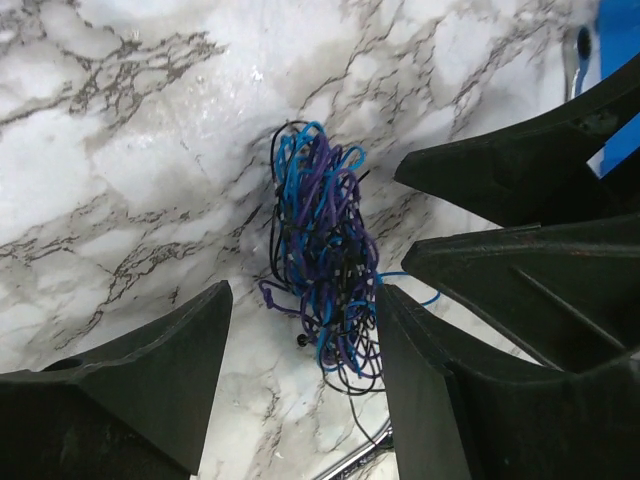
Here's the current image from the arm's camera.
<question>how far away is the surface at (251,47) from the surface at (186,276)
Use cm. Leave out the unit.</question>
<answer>11.1</answer>
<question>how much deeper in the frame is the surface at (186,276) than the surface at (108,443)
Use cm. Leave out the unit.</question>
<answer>11.6</answer>
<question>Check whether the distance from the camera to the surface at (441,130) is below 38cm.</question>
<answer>yes</answer>
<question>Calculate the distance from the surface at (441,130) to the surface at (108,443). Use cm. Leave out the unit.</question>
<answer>25.5</answer>
